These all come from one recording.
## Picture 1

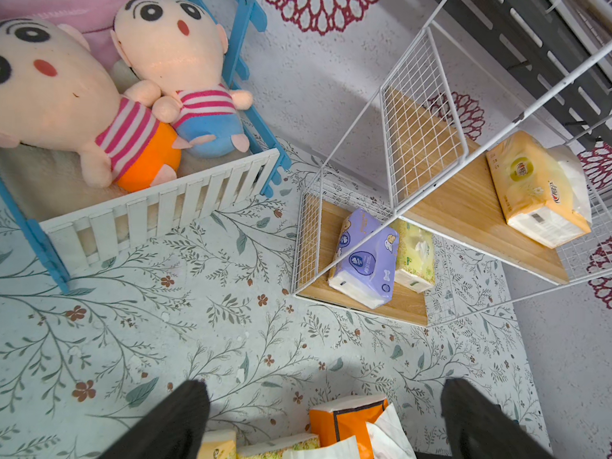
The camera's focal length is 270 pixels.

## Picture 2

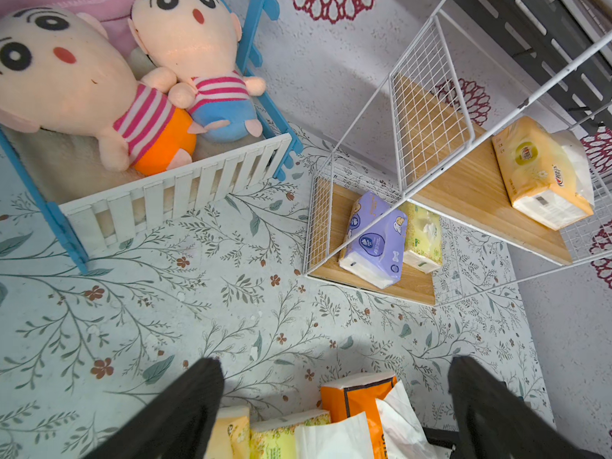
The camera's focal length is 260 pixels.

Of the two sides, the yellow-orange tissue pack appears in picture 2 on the right.
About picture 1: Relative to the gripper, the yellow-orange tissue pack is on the right.
